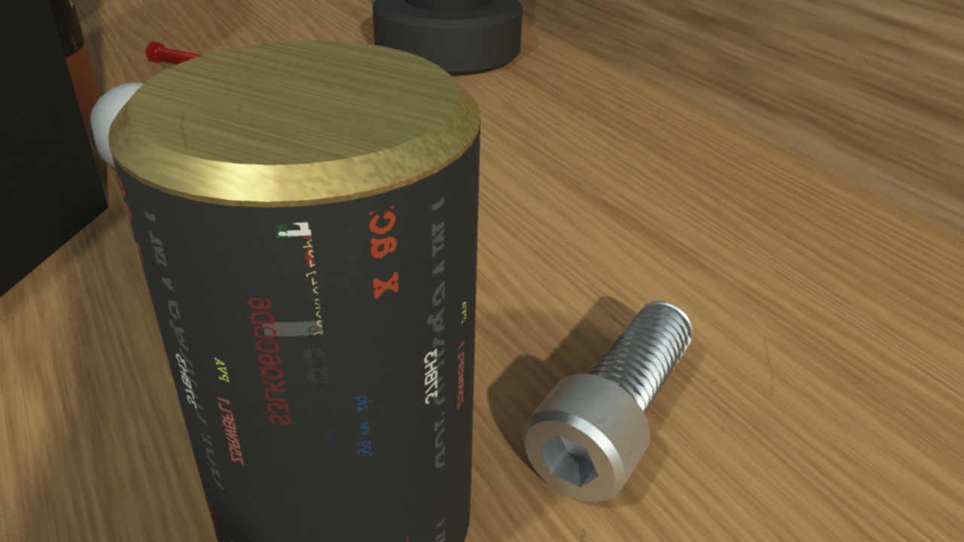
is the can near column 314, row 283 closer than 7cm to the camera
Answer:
No
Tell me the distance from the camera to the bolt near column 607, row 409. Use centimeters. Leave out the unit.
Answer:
20.5
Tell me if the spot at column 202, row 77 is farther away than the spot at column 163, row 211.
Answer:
Yes
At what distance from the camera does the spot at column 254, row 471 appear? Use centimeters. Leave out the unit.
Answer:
15.1
